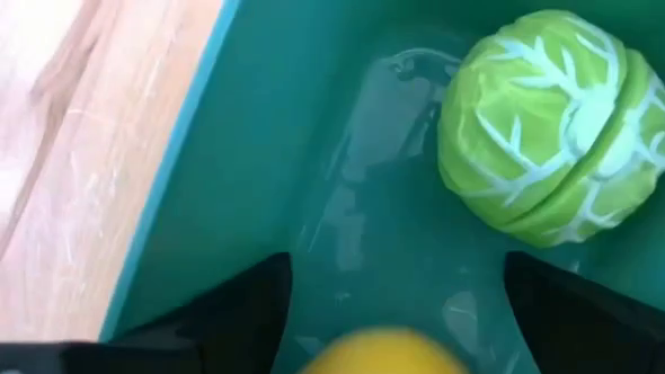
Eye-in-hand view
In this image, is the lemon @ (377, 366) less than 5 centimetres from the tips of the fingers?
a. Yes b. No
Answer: a. Yes
